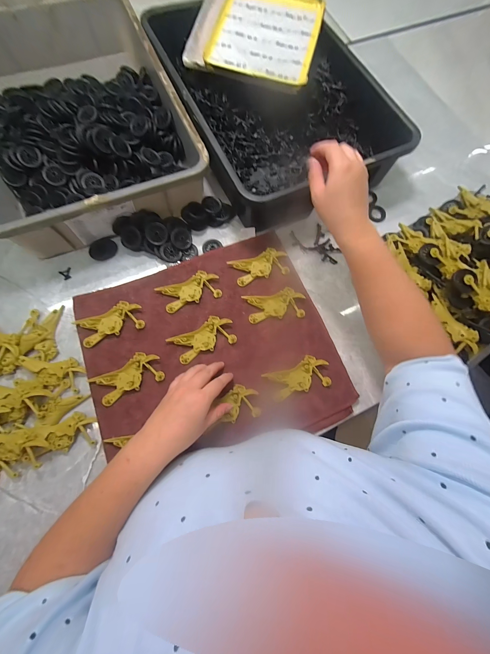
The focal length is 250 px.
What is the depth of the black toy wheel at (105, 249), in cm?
45.3
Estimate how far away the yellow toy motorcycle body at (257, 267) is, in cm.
45.1
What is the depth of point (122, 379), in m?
0.381
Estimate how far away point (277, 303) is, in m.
0.426
